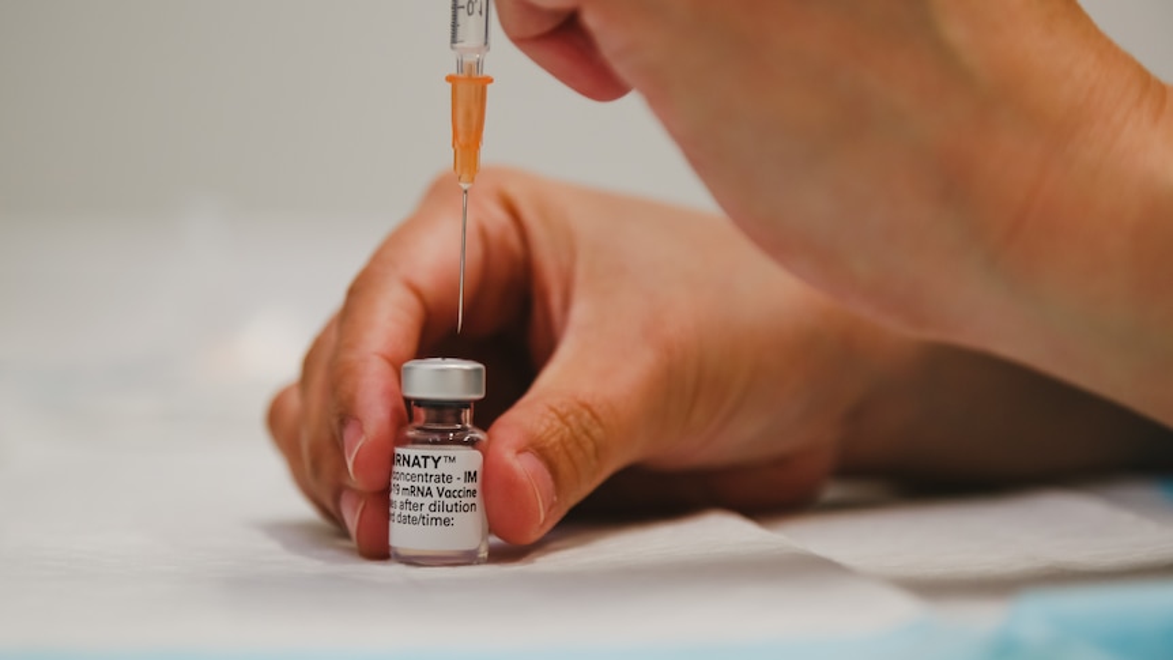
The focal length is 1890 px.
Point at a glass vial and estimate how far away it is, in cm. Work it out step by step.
Position in the image: (438, 467)
Opposite edges: (436, 565), (441, 358)
Size in the image = sqrt((441 - 436)**2 + (565 - 358)**2) = 207 px
Actual size ~ 3.4 cm
Distance = focal length * actual size / size in the image = 1890 * 3.4 / 207 = 31.0 cm
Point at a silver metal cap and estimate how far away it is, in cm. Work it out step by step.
Position in the image: (444, 380)
Opposite edges: (403, 378), (483, 381)
Size in the image = sqrt((483 - 403)**2 + (381 - 378)**2) = 80 px
Actual size ~ 1.3 cm
Distance = focal length * actual size / size in the image = 1890 * 1.3 / 80 = 30.7 cm
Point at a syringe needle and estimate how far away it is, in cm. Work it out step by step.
Position in the image: (461, 257)
Opposite edges: (459, 334), (464, 185)
Size in the image = sqrt((464 - 459)**2 + (334 - 185)**2) = 149 px
Actual size ~ 2.7 cm
Distance = focal length * actual size / size in the image = 1890 * 2.7 / 149 = 34.2 cm
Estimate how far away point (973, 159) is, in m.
0.308
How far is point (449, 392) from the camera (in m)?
0.313
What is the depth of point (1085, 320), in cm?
31.8
